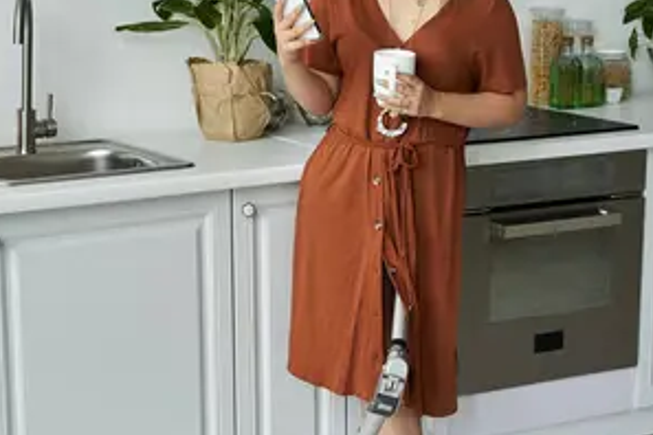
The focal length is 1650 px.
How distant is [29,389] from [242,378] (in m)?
0.49

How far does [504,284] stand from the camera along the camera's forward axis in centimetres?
385

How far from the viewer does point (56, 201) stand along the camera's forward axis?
3220 millimetres

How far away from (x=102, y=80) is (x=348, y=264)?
0.86m

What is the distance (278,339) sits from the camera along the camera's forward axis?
11.8 ft

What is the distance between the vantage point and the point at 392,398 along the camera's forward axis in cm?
328

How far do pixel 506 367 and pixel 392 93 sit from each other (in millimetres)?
1029

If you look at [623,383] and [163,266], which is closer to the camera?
[163,266]

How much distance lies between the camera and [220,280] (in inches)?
138

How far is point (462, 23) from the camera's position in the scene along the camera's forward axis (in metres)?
3.26

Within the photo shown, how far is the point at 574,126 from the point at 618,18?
2.55 feet

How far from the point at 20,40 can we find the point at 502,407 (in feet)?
4.68

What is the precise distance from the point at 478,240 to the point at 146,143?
79 cm

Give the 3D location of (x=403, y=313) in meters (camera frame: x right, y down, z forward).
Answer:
(0.15, 0.19, 3.33)

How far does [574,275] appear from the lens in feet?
13.0

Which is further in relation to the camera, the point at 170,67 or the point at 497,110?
the point at 170,67

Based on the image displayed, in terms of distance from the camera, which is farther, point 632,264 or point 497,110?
point 632,264

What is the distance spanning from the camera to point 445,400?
348 centimetres

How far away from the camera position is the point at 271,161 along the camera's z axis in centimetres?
355

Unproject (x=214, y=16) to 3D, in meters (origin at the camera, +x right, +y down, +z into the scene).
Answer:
(-0.26, -0.46, 3.75)

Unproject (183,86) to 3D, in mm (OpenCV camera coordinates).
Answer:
(-346, -316, 3978)
